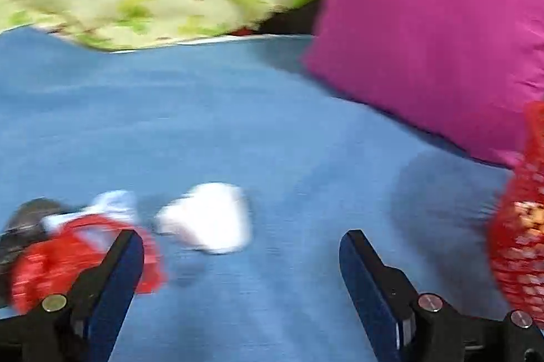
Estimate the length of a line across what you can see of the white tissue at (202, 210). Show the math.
Real size ≈ 5.1 cm
Endpoints: (202, 184), (202, 249)
Size in the image = 249 - 184 = 65 px
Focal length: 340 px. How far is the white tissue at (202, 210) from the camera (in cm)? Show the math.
Depth = focal length * real size / size in the image = 340 * 5.1 / 65 = 26.7 cm
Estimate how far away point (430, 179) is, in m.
0.36
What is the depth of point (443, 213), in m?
0.31
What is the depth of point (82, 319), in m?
0.07
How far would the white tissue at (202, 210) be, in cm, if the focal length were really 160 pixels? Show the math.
Depth = focal length * real size / size in the image = 160 * 5.1 / 65 = 12.6 cm
